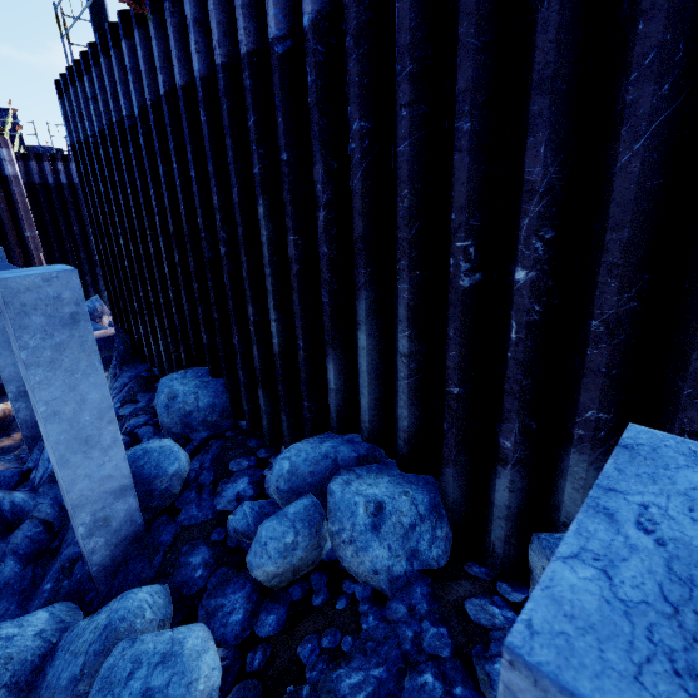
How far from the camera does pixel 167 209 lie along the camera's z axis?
20.2ft

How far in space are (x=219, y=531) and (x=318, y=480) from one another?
145 cm

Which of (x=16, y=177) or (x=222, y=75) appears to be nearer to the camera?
(x=222, y=75)

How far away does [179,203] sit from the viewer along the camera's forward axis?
583 cm

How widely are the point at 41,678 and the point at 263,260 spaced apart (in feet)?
14.9

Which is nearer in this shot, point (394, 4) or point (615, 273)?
point (615, 273)

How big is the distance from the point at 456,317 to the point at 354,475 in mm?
1893

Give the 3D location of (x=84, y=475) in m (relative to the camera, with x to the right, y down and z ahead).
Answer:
(-2.78, 1.33, 4.20)

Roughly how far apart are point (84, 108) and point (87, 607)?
829 cm

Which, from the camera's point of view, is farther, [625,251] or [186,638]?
[186,638]

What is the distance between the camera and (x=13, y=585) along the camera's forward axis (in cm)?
512

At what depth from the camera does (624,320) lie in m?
2.43

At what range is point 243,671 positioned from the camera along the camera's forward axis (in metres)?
3.35

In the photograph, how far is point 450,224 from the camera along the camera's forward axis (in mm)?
3000

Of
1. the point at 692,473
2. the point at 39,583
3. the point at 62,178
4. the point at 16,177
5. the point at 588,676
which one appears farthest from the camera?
the point at 62,178

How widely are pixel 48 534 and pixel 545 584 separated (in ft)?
24.6

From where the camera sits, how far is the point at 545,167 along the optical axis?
245 centimetres

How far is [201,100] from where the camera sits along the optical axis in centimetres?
474

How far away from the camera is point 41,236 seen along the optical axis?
18120 millimetres

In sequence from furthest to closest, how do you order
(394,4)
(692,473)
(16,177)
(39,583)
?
(16,177), (39,583), (394,4), (692,473)

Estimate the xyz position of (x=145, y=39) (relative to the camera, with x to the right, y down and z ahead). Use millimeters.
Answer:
(-2783, -4240, 5358)

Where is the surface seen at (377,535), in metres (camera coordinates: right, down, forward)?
(0.24, 1.59, 3.46)

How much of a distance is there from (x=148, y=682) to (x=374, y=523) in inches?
75.7
